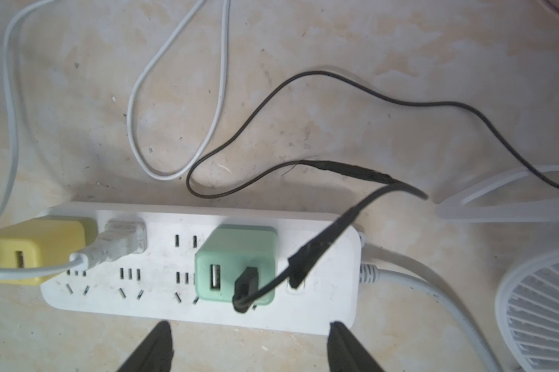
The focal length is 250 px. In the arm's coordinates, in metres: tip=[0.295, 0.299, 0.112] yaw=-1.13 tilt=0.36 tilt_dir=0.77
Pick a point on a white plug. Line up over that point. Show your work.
White plug: at (119, 241)
Where the gripper would land: (257, 290)
Offset right in the image ~ -0.088 m
Offset up in the image ~ 0.005 m
Image right, in the arm's axes = (cos(yaw), sin(yaw)) = (cos(-1.13), sin(-1.13)) = (0.427, -0.904)
Image up, in the arm's axes = (-sin(yaw), cos(yaw)) = (0.904, 0.427)
Move = offset right * image right + offset up * image up = -0.088 * (0.427, -0.904) + 0.005 * (0.904, 0.427) = (-0.033, 0.082) m
New position = tip + move = (0.295, 0.299) + (-0.033, 0.082) = (0.262, 0.381) m
Distance to move = sqrt((-0.033)**2 + 0.082**2) = 0.088 m
Lined up already (within 0.02 m)? 0.088 >= 0.02, so no
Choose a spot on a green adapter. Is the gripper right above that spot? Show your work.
Green adapter: at (238, 247)
Where the gripper would land: (257, 290)
Offset right in the image ~ -0.011 m
Offset up in the image ~ 0.013 m
Image right, in the arm's axes = (cos(yaw), sin(yaw)) = (cos(-1.13), sin(-1.13)) = (0.427, -0.904)
Image up, in the arm's axes = (-sin(yaw), cos(yaw)) = (0.904, 0.427)
Move = offset right * image right + offset up * image up = -0.011 * (0.427, -0.904) + 0.013 * (0.904, 0.427) = (0.007, 0.015) m
New position = tip + move = (0.295, 0.299) + (0.007, 0.015) = (0.302, 0.314) m
Distance to move = sqrt(0.007**2 + 0.015**2) = 0.017 m
Lined up (within 0.02 m)? 0.017 < 0.02, so yes
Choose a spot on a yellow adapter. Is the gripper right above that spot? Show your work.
Yellow adapter: at (38, 242)
Where the gripper would land: (257, 290)
Offset right in the image ~ -0.119 m
Offset up in the image ~ 0.012 m
Image right, in the arm's axes = (cos(yaw), sin(yaw)) = (cos(-1.13), sin(-1.13)) = (0.427, -0.904)
Image up, in the arm's axes = (-sin(yaw), cos(yaw)) = (0.904, 0.427)
Move = offset right * image right + offset up * image up = -0.119 * (0.427, -0.904) + 0.012 * (0.904, 0.427) = (-0.040, 0.113) m
New position = tip + move = (0.295, 0.299) + (-0.040, 0.113) = (0.255, 0.412) m
Distance to move = sqrt((-0.040)**2 + 0.113**2) = 0.120 m
Lined up (within 0.02 m)? 0.120 >= 0.02, so no
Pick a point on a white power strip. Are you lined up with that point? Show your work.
White power strip: at (142, 284)
Where the gripper would land: (257, 290)
Offset right in the image ~ -0.085 m
Offset up in the image ~ -0.030 m, ignoring height (the point only appears above the landing spot because of the viewpoint)
Image right, in the arm's axes = (cos(yaw), sin(yaw)) = (cos(-1.13), sin(-1.13)) = (0.427, -0.904)
Image up, in the arm's axes = (-sin(yaw), cos(yaw)) = (0.904, 0.427)
Move = offset right * image right + offset up * image up = -0.085 * (0.427, -0.904) + (-0.030) * (0.904, 0.427) = (-0.063, 0.064) m
New position = tip + move = (0.295, 0.299) + (-0.063, 0.064) = (0.232, 0.363) m
Distance to move = sqrt((-0.063)**2 + 0.064**2) = 0.090 m
Lined up (within 0.02 m)? 0.090 >= 0.02, so no
